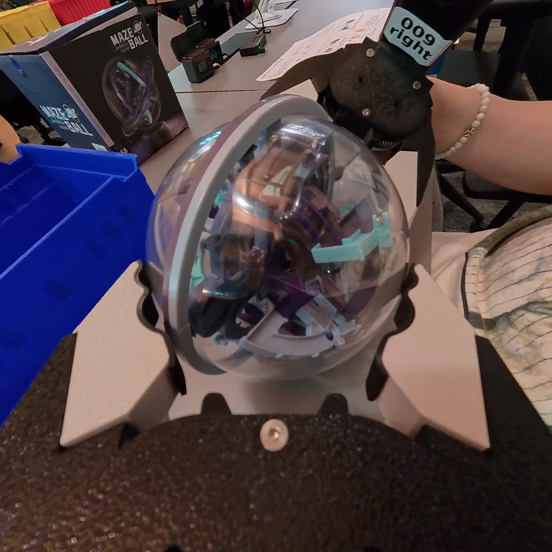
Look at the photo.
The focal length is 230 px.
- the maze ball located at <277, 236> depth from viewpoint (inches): 3.7
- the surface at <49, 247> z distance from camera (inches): 7.3
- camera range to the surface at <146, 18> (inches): 99.7
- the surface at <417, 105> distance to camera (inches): 6.6
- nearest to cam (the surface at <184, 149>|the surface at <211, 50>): surface at <184, 149>
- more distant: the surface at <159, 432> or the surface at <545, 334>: surface at <545, 334>
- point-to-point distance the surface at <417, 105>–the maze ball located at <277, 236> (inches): 6.5
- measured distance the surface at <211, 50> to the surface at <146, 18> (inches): 122.4
